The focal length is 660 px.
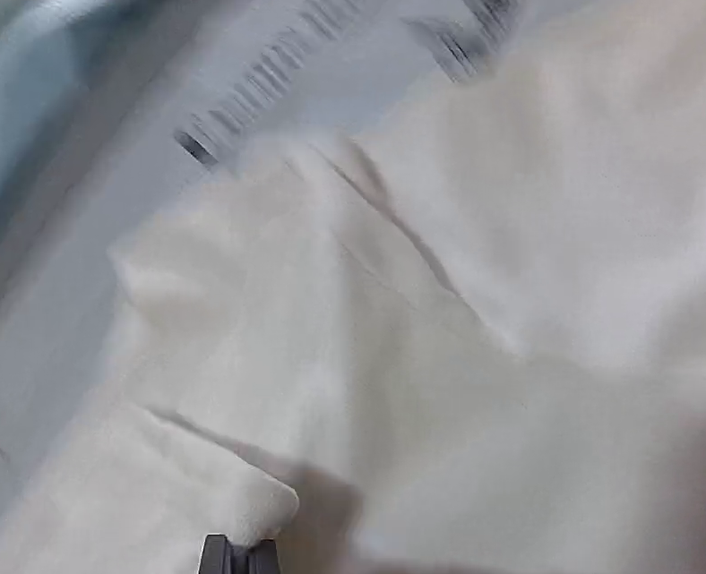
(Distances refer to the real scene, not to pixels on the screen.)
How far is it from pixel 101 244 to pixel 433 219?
0.173 metres

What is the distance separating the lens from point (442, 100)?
0.741 ft

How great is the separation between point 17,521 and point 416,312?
0.202 meters

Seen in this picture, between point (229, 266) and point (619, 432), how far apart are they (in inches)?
5.53

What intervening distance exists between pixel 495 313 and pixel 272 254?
0.253ft

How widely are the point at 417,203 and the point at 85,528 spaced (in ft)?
0.555

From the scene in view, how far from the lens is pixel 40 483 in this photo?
0.261 metres

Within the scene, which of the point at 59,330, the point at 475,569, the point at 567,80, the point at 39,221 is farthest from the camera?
the point at 39,221

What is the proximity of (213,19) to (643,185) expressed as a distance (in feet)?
0.804

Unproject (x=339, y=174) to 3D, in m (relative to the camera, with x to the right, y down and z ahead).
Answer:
(-0.004, -0.036, 0.216)

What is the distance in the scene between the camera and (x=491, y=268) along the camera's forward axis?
190mm

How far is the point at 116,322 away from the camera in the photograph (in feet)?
0.902

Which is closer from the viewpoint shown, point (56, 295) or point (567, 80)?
point (567, 80)

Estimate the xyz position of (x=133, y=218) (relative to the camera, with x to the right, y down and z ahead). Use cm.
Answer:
(-9.9, -3.3, 29.9)

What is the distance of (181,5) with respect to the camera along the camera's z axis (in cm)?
36.0

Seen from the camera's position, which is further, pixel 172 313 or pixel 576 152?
pixel 172 313

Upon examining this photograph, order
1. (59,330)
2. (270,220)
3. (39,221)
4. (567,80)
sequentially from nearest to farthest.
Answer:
(567,80) < (270,220) < (59,330) < (39,221)

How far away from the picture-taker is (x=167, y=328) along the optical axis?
0.245 m

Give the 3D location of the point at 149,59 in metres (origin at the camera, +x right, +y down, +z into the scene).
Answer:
(-0.109, -0.132, 0.356)

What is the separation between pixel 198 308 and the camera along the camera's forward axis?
23.7 cm

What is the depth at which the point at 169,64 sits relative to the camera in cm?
33.8

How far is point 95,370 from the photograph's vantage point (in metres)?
0.271
